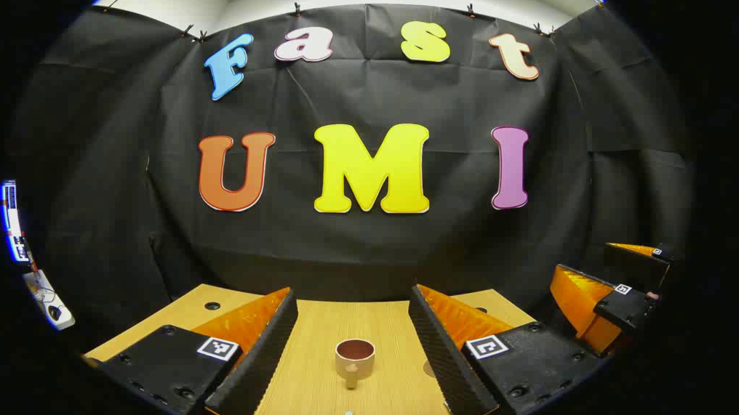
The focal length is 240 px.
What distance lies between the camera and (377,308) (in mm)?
610

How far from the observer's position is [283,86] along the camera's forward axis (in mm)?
616

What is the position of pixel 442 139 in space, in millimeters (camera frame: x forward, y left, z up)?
(629, -216, 224)

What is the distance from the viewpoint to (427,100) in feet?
2.046

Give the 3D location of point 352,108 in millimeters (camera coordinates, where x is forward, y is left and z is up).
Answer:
(617, 47, 325)

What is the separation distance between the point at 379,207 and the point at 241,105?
584 millimetres

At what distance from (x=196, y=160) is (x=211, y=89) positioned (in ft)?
1.033

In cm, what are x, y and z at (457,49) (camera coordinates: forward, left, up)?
(61.4, -33.2, 64.5)

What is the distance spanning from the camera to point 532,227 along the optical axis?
0.642 meters

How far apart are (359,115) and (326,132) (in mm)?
111

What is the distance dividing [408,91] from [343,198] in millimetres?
418

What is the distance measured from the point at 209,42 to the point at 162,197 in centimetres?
78.2

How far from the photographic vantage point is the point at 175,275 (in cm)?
57.6

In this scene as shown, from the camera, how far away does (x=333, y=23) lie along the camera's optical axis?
0.594 metres

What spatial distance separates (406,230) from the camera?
0.636m

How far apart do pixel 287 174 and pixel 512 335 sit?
649 millimetres

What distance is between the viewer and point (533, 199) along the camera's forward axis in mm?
631

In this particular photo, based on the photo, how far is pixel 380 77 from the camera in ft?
2.025
